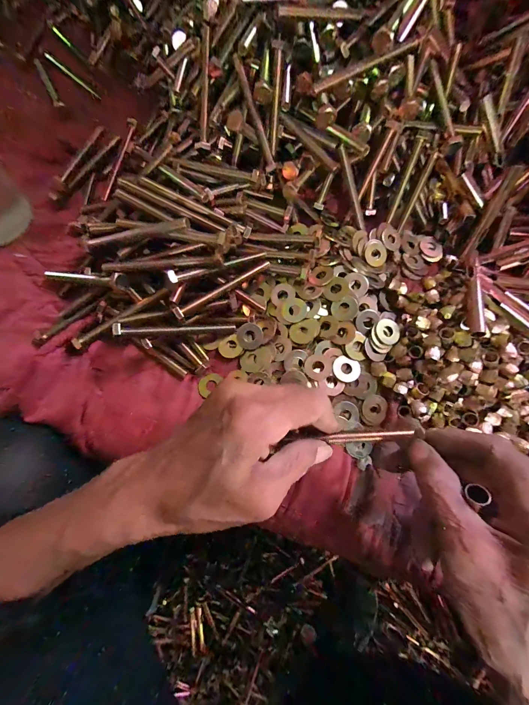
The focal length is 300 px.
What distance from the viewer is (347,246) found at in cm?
30.6

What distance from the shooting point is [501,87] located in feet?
0.948

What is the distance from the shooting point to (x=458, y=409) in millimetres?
262

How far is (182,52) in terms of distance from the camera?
31.9 cm

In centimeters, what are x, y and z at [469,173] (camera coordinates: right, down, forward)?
(21.5, -18.8, 31.1)

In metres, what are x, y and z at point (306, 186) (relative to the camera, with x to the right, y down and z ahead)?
(0.047, -0.187, 0.336)

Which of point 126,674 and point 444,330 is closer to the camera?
point 444,330

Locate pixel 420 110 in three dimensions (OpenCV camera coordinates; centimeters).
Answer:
(15.3, -23.7, 29.2)

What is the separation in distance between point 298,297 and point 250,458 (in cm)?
17.8

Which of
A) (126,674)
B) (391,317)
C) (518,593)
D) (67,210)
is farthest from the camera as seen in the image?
(126,674)

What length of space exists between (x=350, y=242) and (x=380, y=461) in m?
0.215

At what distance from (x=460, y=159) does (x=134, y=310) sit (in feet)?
1.186

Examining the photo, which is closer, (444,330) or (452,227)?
(444,330)

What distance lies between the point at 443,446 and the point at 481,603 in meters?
0.082

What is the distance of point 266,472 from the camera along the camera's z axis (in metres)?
0.168

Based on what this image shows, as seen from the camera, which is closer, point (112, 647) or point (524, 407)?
point (524, 407)

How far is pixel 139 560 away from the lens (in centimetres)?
57.9

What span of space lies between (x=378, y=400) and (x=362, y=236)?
0.544 feet

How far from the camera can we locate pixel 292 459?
181 millimetres

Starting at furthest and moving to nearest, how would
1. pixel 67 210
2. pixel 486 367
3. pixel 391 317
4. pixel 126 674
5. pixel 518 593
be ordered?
1. pixel 126 674
2. pixel 67 210
3. pixel 391 317
4. pixel 486 367
5. pixel 518 593

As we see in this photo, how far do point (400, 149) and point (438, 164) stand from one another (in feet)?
0.177

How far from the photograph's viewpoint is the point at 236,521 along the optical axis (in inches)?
6.22

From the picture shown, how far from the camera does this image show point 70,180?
0.324 metres
